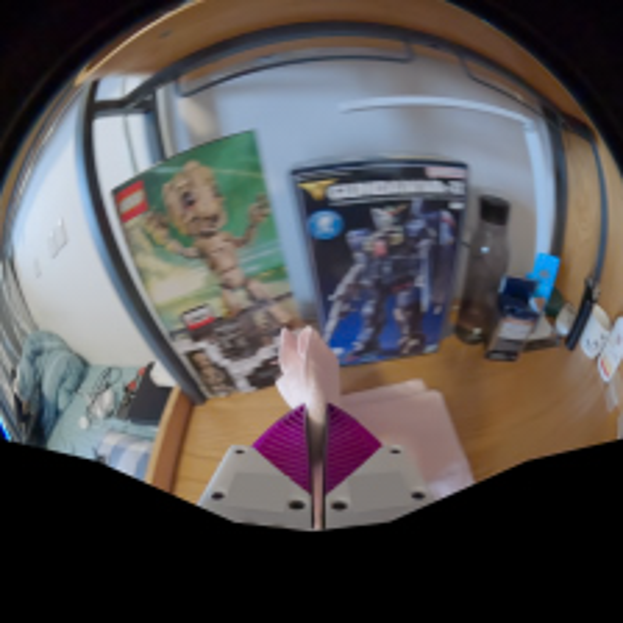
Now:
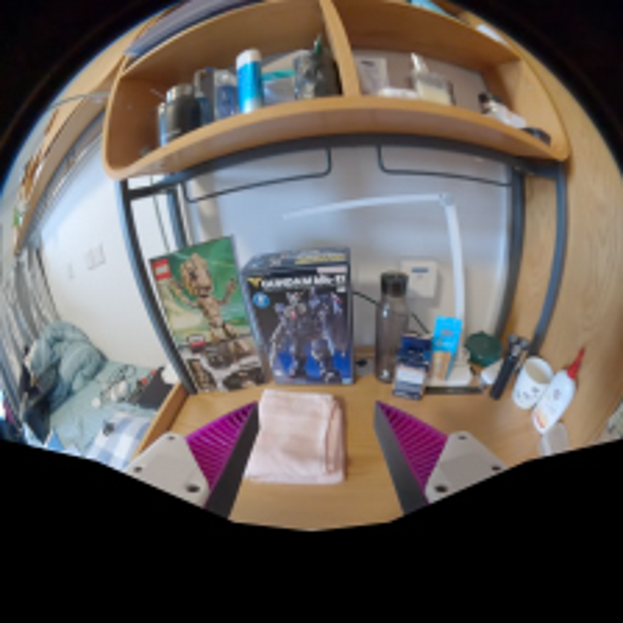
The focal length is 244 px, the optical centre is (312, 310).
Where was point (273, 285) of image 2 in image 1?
[353, 193]
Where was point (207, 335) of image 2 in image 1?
[216, 305]
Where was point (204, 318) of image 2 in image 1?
[210, 275]
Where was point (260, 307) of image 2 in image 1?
[321, 237]
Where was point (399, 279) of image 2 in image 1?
[503, 202]
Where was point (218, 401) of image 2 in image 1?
[242, 409]
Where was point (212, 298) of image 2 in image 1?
[224, 238]
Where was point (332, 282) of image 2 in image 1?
[447, 191]
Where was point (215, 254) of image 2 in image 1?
[228, 159]
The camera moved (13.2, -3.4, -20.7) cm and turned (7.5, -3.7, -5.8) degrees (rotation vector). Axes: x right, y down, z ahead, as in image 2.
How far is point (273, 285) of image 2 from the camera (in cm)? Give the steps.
Same point in image 1: (353, 193)
Lens distortion: too large to triangulate
Estimated depth: about 43.4 cm
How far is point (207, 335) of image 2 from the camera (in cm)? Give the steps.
Same point in image 1: (216, 305)
Lens distortion: too large to triangulate
Estimated depth: about 51.4 cm
